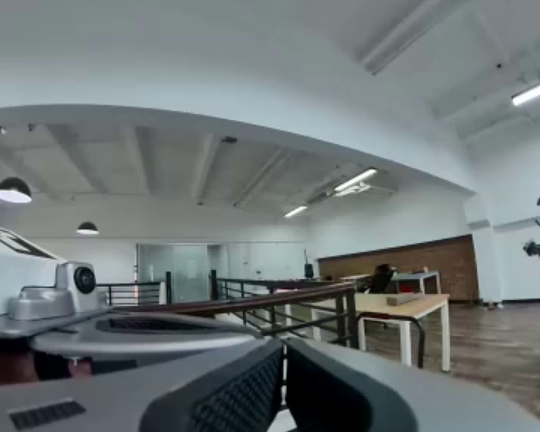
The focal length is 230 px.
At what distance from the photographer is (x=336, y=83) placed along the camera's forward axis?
202.0cm

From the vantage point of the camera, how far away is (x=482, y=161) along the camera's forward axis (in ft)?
10.60

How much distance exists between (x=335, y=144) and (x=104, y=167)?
529.3 centimetres

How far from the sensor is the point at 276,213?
7.25 m

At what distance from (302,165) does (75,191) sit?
21.173 feet

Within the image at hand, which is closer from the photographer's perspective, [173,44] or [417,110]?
[173,44]

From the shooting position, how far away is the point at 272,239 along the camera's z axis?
7.16 metres

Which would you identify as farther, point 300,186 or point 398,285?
point 300,186

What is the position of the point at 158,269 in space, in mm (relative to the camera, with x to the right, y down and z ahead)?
(-3452, 1603, 6508)

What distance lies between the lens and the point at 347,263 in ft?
21.91

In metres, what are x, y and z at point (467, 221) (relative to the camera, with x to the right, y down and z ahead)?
(3.673, 0.050, 3.386)

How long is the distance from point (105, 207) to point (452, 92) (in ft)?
27.34

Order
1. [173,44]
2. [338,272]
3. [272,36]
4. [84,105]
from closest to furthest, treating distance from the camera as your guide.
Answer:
[84,105]
[173,44]
[272,36]
[338,272]

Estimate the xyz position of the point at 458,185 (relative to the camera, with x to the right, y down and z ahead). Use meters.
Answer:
(2.884, -0.515, 2.849)

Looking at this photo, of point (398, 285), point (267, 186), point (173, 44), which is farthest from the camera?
point (267, 186)

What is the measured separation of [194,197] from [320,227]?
14.283 ft

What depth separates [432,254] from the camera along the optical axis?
4.24 m

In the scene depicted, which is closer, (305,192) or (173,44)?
(173,44)

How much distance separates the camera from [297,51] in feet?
6.22

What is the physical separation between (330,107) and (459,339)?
3118 millimetres

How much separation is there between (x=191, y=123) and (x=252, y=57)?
79.3 centimetres

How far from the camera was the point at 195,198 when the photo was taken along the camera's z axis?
6.66 meters

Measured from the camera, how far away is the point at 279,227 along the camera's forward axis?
7.21 meters
